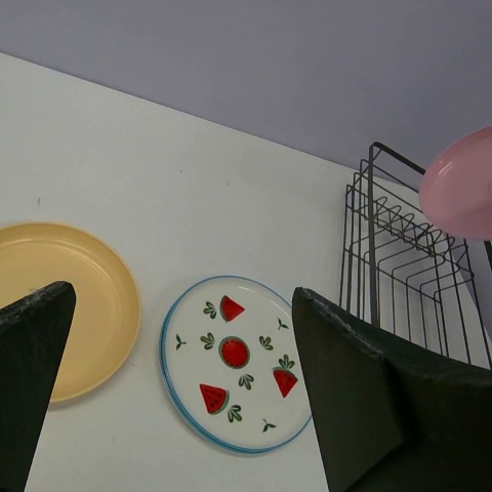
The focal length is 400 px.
Query: What's the forward offset of the yellow plate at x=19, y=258 from the fingertips along the tool axis? Answer in cm. Reply in plain English.
Result: In the pointing direction, the distance still to close between the jaws and the yellow plate is 19.0 cm.
Query: Relative to the TCP, is the yellow plate off to the right? Reply YES or NO.
Result: NO
